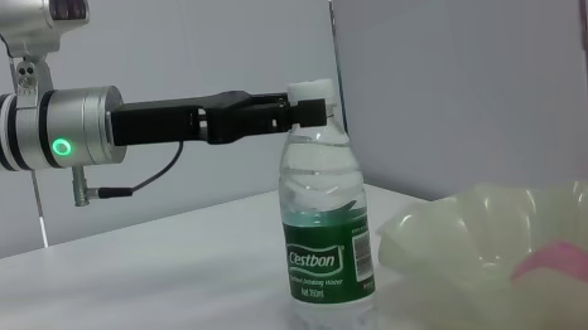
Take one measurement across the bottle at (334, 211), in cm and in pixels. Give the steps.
Physical size ≈ 5.7 cm
Endpoints: (281, 217), (365, 209)
Size in the image = √((365 - 281)² + (217 - 209)²) = 84 px
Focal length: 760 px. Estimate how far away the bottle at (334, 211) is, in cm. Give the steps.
Distance from the camera = focal length × physical size / size in the image = 760 × 5.7 / 84 = 51.6 cm
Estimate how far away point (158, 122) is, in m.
0.540
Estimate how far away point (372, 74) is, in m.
0.923
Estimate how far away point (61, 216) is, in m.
0.900
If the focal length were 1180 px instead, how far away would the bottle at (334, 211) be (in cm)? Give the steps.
Distance from the camera = focal length × physical size / size in the image = 1180 × 5.7 / 84 = 80.1 cm
